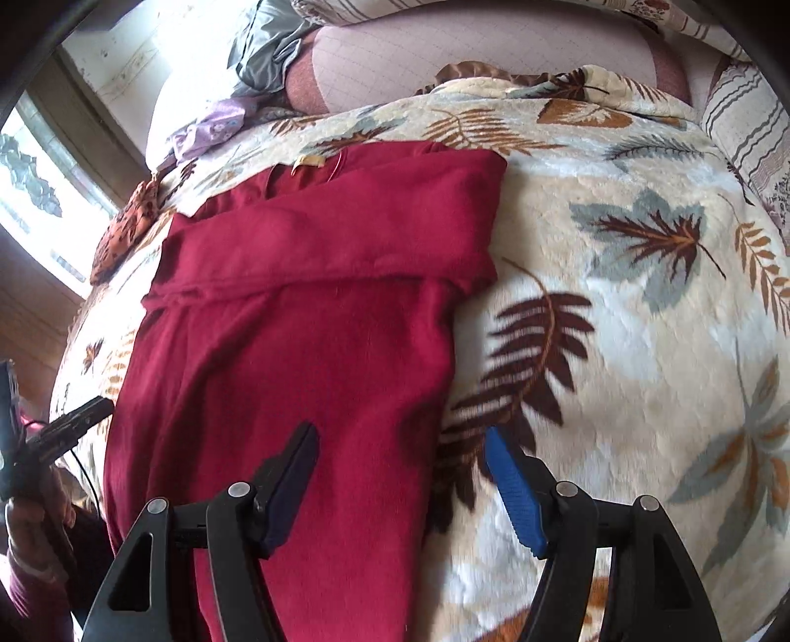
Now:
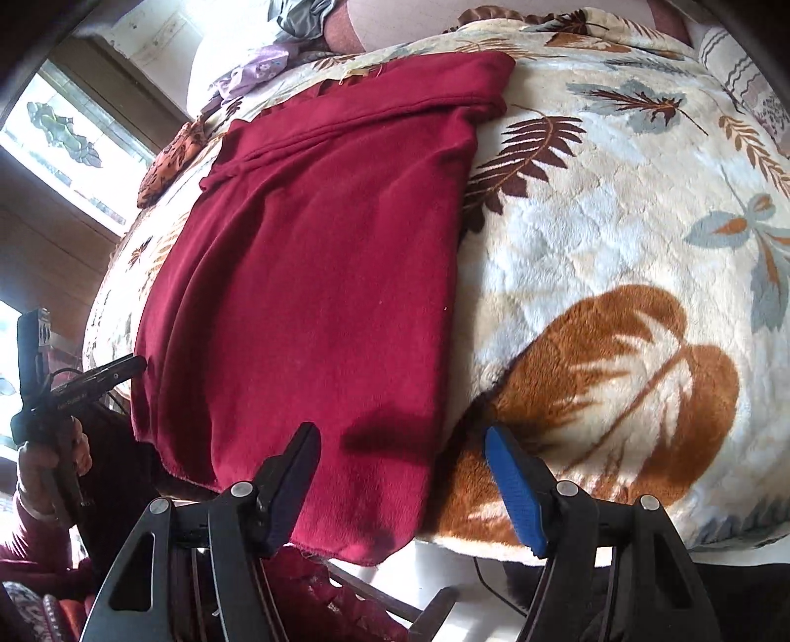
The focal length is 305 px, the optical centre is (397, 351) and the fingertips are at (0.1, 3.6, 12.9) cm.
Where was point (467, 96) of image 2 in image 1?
[447, 266]
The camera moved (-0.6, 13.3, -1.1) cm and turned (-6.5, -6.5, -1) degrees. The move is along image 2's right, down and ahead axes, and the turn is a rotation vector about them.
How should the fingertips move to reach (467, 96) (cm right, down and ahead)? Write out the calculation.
In image 1: (447, 266)
Lens distortion: too large to triangulate
Depth ≈ 17.3 cm
Right of the camera ≈ 5.5 cm
Down from the camera ≈ -20.1 cm
From the fingertips = (right, down, depth) - fingertips = (5.5, -20.1, 17.3) - (0.1, 3.6, 12.9) = (5.4, -23.7, 4.4) cm
Would closing now pinch that exact spot? no
